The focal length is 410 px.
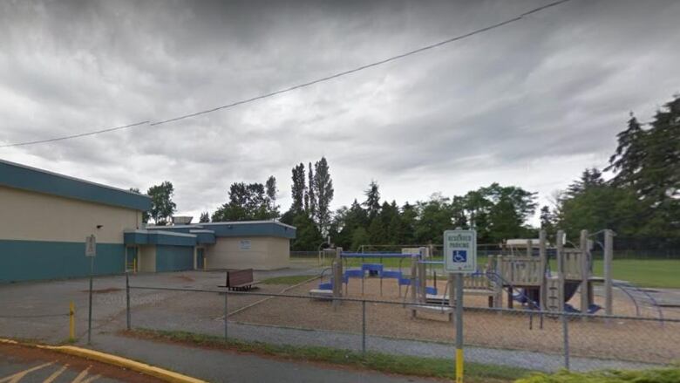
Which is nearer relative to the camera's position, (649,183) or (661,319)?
(661,319)

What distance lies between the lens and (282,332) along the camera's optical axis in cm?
956

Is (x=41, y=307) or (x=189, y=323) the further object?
(x=41, y=307)

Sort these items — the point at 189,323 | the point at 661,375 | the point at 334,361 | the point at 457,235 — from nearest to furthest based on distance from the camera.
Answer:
the point at 661,375 → the point at 457,235 → the point at 334,361 → the point at 189,323

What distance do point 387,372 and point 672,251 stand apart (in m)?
69.6

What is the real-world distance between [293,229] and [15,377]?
3957 cm

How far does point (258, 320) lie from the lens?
11.4 metres

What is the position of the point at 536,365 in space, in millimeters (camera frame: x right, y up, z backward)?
(3383, -3000, -7047)

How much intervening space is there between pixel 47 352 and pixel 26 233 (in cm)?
1965

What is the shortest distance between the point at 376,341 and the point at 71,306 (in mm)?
6738

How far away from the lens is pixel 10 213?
22438 mm

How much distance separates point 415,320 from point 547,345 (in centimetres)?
403

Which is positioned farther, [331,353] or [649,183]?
[649,183]

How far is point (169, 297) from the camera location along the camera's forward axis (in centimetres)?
1641

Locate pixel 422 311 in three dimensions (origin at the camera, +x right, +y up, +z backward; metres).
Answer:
(2.59, -3.75, -12.86)

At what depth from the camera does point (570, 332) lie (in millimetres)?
10625

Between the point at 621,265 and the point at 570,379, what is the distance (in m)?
53.4

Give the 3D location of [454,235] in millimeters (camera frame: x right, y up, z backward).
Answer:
(1435, -546, -5125)

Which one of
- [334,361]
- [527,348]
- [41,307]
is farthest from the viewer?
[41,307]

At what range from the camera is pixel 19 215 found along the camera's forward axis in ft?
75.7

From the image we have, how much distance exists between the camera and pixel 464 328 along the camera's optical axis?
10.6 metres

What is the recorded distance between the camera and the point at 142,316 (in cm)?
1200

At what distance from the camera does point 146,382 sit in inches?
250
